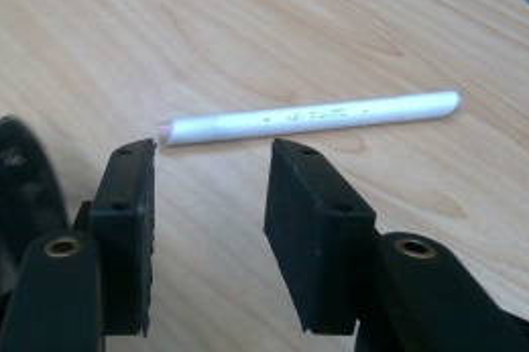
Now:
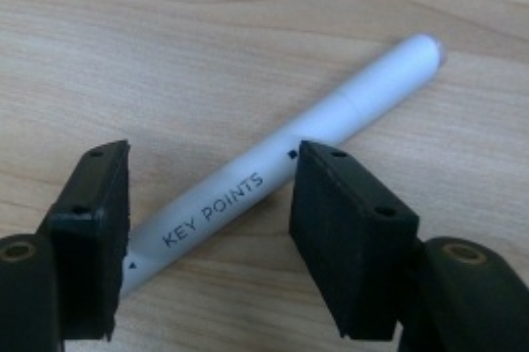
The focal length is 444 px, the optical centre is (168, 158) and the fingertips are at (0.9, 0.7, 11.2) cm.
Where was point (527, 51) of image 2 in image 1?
[507, 129]
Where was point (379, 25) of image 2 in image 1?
[434, 84]
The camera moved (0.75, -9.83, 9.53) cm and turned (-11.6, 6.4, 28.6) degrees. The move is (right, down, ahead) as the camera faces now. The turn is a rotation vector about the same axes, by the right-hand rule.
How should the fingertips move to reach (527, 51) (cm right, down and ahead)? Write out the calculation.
Match in image 1: (507, 129)
Lens distortion: small
With the camera's turn undone = (507, 129) rotated by (11.6, -6.4, -28.6) degrees = (381, -104)
Parallax in y = -104 - 51 = -155 px
Pixels from centre = -104 - 158 = -262 px
Depth = (focal length * move down - pixels from centre * move ahead) / parallax = (444 * (-9.83) - (-262) * 9.53) / (-155) = (-4364.52 - (-2496.86)) / (-155) = -1867.66 / (-155) = 12.0 cm
Right of the camera = (x - centre x) * depth / focal length = (527 - 168) * 12.0 / 444 = 9.7 cm
Down from the camera = (y - centre y) * depth / focal length = (51 - 158) * 12.0 / 444 = -2.9 cm
From the fingertips = (right, down, depth) - fingertips = (9.7, -2.9, 12.0) - (0.9, 0.7, 11.2) = (8.8, -3.6, 0.8) cm
Would the fingertips close on that exact spot? no
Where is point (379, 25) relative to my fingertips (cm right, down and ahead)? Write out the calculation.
Match in image 1: (434, 84)
Lens distortion: small
With the camera's turn undone = (434, 84) rotated by (11.6, -6.4, -28.6) degrees = (301, -116)
Parallax in y = -116 - 25 = -141 px
Pixels from centre = -116 - 158 = -274 px
Depth = (focal length * move down - pixels from centre * move ahead) / parallax = (444 * (-9.83) - (-274) * 9.53) / (-141) = (-4364.52 - (-2611.22)) / (-141) = -1753.3 / (-141) = 12.4 cm
Right of the camera = (x - centre x) * depth / focal length = (379 - 168) * 12.4 / 444 = 5.9 cm
Down from the camera = (y - centre y) * depth / focal length = (25 - 158) * 12.4 / 444 = -3.7 cm
From the fingertips = (right, down, depth) - fingertips = (5.9, -3.7, 12.4) - (0.9, 0.7, 11.2) = (5.0, -4.4, 1.2) cm
Would the fingertips close on that exact spot? no
